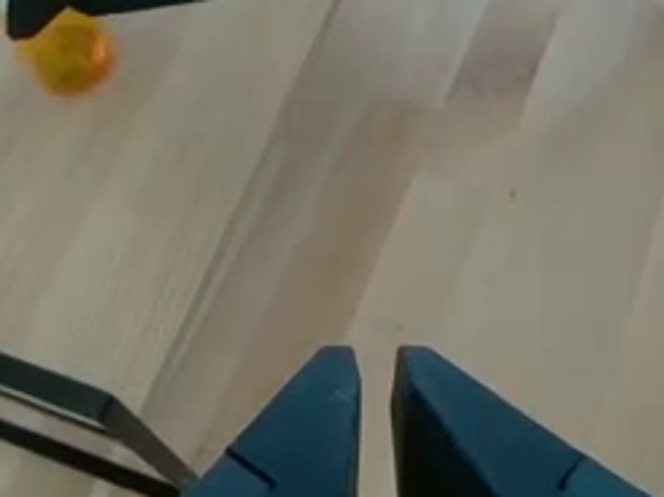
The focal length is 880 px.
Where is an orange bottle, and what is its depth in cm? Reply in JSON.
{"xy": [66, 47], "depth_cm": 39.5}
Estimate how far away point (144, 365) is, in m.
0.34
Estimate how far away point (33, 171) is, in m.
0.39
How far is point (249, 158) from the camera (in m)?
0.38
